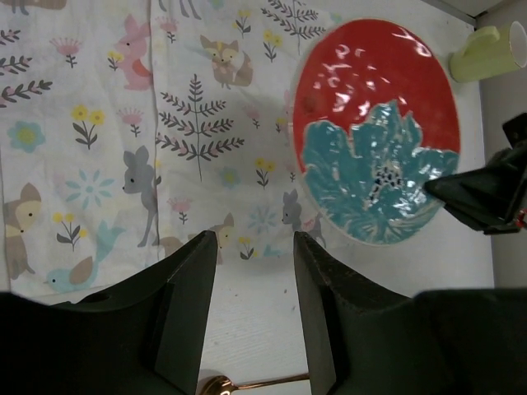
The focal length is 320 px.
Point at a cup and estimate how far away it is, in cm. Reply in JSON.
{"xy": [495, 51], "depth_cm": 57.5}
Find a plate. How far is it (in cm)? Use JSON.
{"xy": [375, 125], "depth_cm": 31.5}
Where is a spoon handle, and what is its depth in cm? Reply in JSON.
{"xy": [299, 378], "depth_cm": 42.0}
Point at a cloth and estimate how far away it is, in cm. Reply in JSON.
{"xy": [145, 109], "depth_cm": 32.9}
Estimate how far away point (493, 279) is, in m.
0.721
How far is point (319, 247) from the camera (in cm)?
11.6
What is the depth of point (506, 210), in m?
0.321
